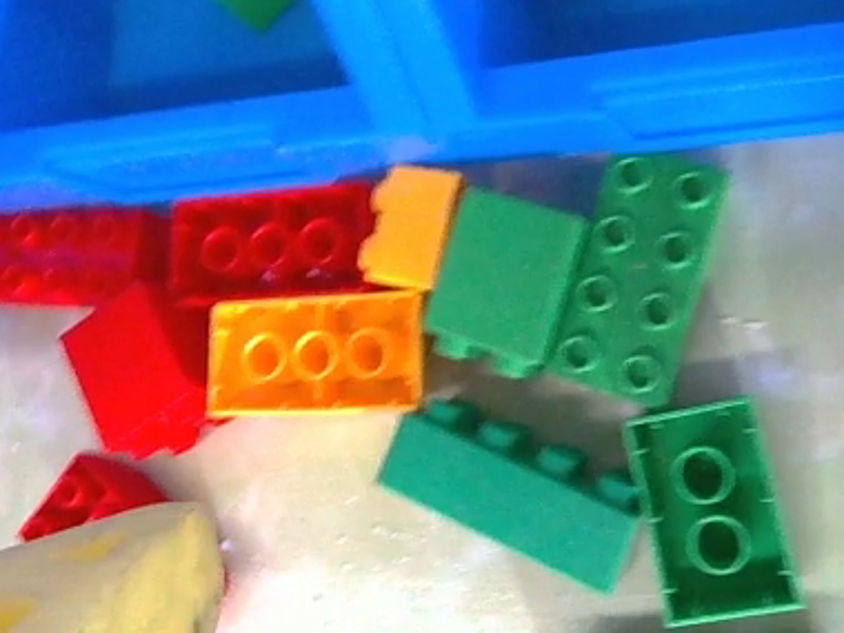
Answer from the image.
If you edit the photo so the green brick at (483, 474) and the orange brick at (329, 352) trade places, would the orange brick at (329, 352) then be on the left or right of the green brick at (483, 474)?
right
For a person standing opposite the camera and facing it, which side of the orange brick at (329, 352) is the green brick at (483, 474) on from their point of view, right or left?
left
If a level laser beam moves downward across the image from its top, which of the green brick at (483, 474) or the orange brick at (329, 352) does it cross first?
the orange brick
If a horizontal line sweeps up the photo from its bottom edge, which would it touch first, the orange brick at (329, 352) or the green brick at (483, 474)?
the green brick
